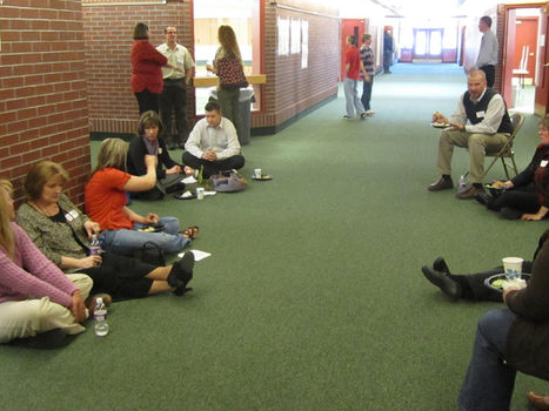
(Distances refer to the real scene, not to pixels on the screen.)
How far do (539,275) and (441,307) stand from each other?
195 centimetres

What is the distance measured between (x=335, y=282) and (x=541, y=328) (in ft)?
7.73

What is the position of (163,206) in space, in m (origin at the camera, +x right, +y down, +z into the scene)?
(-1.11, 0.01, 6.96)

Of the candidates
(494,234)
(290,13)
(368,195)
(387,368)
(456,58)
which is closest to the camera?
(387,368)

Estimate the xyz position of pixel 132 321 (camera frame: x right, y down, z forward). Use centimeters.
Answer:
(-84, 68, 407)

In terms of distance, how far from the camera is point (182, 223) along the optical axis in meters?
6.26

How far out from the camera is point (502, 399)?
268 centimetres

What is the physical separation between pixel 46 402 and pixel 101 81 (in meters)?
8.56

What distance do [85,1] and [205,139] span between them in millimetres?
4267

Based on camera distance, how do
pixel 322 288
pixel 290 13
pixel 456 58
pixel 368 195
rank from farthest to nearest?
1. pixel 456 58
2. pixel 290 13
3. pixel 368 195
4. pixel 322 288

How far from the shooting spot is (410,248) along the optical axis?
546 centimetres

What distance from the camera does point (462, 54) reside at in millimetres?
40178

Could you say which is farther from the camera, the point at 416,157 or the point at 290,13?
the point at 290,13

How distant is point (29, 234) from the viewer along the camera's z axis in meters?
4.16

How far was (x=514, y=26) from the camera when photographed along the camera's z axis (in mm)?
15676

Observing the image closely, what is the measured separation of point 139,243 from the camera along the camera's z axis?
4888 mm

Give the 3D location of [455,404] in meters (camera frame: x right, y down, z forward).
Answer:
(0.82, 0.91, 3.10)

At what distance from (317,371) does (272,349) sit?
0.35 meters

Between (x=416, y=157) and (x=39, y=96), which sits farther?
(x=416, y=157)

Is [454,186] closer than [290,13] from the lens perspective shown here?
Yes

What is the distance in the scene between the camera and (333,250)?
5407mm

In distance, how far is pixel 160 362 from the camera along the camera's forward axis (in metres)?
3.55

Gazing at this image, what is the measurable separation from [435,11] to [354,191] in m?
32.9
